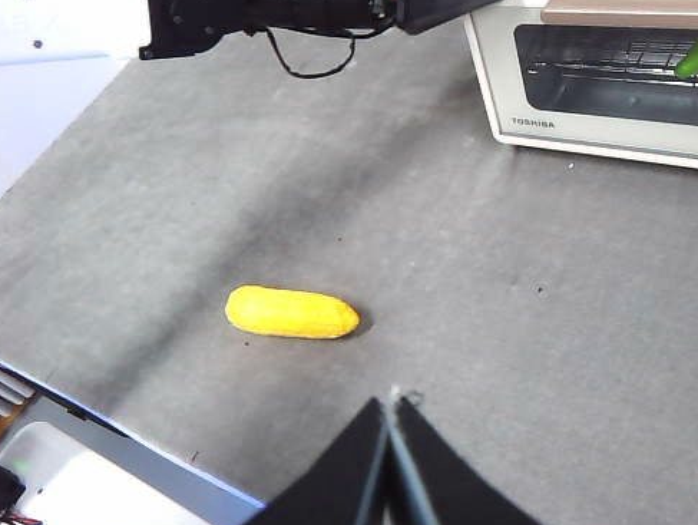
(1) Give me the range from the camera to the spot at column 37, row 6. I need it in cm.
Solution: Approx. 38.0 centimetres
(2) What is the distance between the camera and the spot at column 29, row 289? I need it in cm.
Solution: Approx. 77.7 centimetres
(3) Tell me how far into the scene the spot at column 211, row 415 sits, measured from the camera. I need it in cm.
Solution: Approx. 57.9 centimetres
(4) distance the spot at column 95, row 316 and the spot at column 29, row 289
I need it in cm.
Solution: Approx. 12.3 centimetres
(5) The spot at column 95, row 316 is it farther from camera than the spot at column 561, row 332? Reply YES or NO.
Solution: YES
(6) Need to know if the spot at column 552, row 439 is further from the camera than the spot at column 215, row 138. Reply YES or NO.
Solution: NO
(7) In three-dimensional space, how far apart are the spot at column 37, row 6 and the spot at column 211, row 415? I need it in cm.
Solution: Approx. 34.6 centimetres
